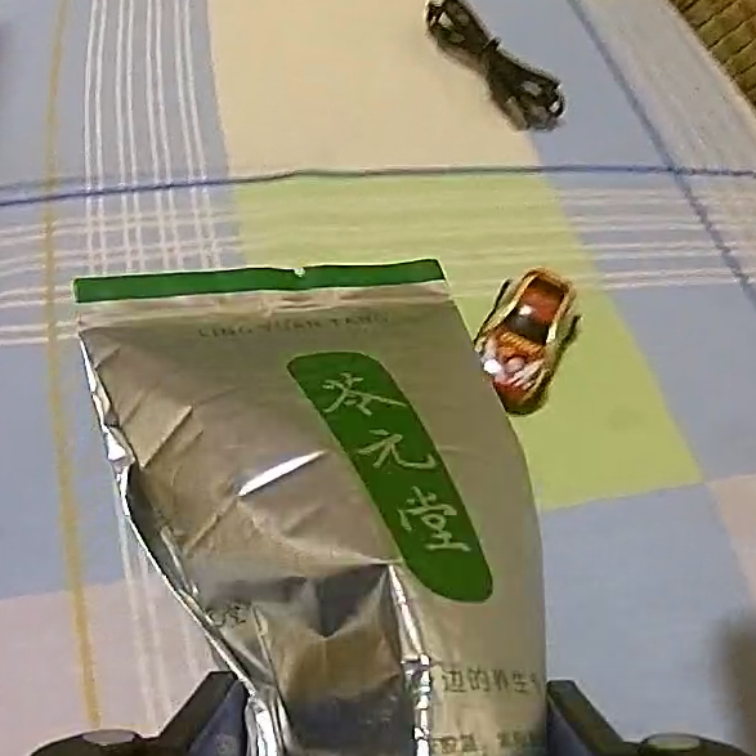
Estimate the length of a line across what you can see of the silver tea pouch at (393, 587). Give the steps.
Physical span ≈ 5.4 cm
Opposite edges: (206, 632), (541, 552)
Apparent span = √((541 − 206)² + (632 − 552)²) = 344 px
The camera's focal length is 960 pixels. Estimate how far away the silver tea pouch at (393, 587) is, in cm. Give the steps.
Distance = focal length × physical span / apparent span = 960 × 5.4 / 344 = 15.1 cm
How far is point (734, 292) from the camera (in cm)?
41.4
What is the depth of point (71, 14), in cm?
43.1
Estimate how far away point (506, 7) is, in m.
0.510
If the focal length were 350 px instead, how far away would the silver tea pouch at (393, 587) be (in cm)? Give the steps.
Distance = focal length × physical span / apparent span = 350 × 5.4 / 344 = 5.5 cm
